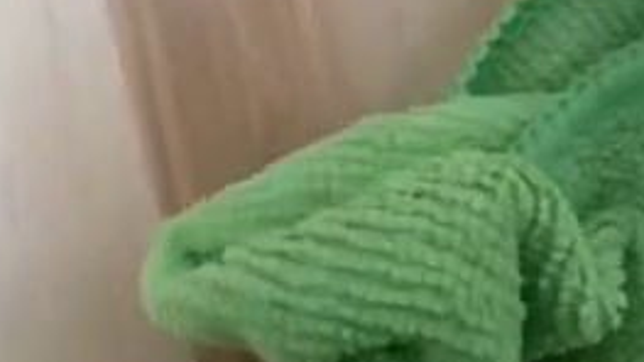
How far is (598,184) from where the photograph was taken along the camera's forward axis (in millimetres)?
99

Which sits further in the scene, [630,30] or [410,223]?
[630,30]

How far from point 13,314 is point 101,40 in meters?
0.03

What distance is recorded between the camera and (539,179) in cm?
8.8

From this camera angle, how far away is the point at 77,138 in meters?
0.09

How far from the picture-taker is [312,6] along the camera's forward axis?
0.10 m

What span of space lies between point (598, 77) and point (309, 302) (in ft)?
0.15

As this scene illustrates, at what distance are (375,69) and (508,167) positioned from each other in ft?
0.07

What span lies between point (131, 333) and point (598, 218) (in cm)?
5.8

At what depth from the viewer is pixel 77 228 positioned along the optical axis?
3.63 inches

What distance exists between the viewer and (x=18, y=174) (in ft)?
0.30

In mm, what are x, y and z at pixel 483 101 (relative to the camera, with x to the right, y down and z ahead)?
(20, -10, 99)

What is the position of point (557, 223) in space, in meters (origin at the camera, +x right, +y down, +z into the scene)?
(0.026, 0.005, 0.088)

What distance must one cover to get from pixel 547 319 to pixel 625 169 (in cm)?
2.3

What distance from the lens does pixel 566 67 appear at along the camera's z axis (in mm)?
103

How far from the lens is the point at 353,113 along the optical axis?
99 millimetres

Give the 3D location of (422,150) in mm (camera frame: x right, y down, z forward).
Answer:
(12, -3, 95)

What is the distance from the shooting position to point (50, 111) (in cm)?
9.1
